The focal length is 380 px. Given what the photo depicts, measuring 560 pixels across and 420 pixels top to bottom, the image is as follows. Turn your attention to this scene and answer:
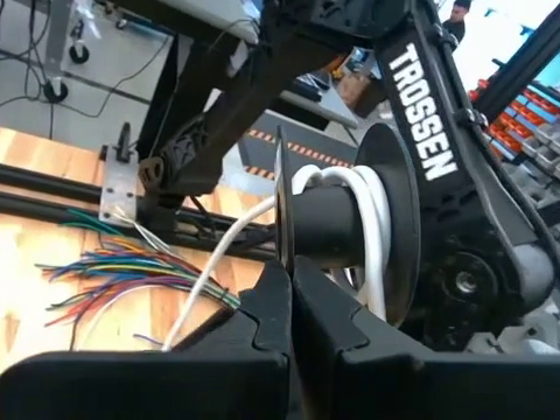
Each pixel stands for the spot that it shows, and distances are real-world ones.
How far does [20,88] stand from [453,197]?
219.7cm

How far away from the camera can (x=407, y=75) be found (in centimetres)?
25.4

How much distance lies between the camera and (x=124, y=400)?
0.03 meters

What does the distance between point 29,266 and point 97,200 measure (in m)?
0.14

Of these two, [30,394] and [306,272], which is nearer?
[30,394]

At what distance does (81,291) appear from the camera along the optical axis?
43.1 centimetres

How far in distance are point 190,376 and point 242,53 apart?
0.94m

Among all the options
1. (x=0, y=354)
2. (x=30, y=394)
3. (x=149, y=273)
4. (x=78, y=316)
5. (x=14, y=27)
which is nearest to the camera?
(x=30, y=394)

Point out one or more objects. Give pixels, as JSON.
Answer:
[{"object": "white cord", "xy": [212, 260]}]

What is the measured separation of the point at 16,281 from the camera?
0.40 meters

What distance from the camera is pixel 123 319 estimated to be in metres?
0.44

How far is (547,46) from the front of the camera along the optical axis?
55.6cm

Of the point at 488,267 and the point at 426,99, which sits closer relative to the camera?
the point at 488,267

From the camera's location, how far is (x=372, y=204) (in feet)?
0.42

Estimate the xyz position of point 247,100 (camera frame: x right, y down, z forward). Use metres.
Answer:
(-0.034, -0.112, 0.386)

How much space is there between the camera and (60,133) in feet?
5.65

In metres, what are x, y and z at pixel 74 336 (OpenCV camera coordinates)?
(-0.222, 0.137, 0.387)

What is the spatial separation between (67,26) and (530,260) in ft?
6.85
